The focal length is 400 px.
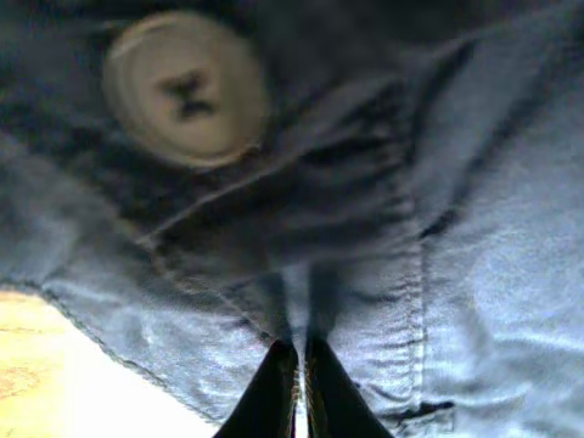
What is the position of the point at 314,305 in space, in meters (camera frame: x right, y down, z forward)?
(0.006, 0.021, 0.097)

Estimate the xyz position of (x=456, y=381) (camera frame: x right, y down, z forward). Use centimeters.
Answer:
(5.3, 5.3, 12.6)

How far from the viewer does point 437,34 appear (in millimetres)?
61

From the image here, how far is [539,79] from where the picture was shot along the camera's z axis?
6.8cm

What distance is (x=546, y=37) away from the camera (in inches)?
2.49

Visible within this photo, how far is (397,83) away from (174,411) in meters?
0.11

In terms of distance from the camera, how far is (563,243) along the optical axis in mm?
92

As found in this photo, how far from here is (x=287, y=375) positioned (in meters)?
0.07

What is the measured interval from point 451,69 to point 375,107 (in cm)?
1.4

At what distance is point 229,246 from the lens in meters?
0.09

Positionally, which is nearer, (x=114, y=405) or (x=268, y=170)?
(x=268, y=170)

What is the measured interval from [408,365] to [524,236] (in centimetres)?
5.0

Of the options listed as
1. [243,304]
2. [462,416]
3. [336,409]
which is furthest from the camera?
[462,416]

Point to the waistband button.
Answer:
[187,89]

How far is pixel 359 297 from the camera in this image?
0.315 ft

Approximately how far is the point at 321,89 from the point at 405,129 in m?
0.02

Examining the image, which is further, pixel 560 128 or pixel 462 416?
pixel 462 416

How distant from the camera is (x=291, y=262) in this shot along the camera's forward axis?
0.292ft
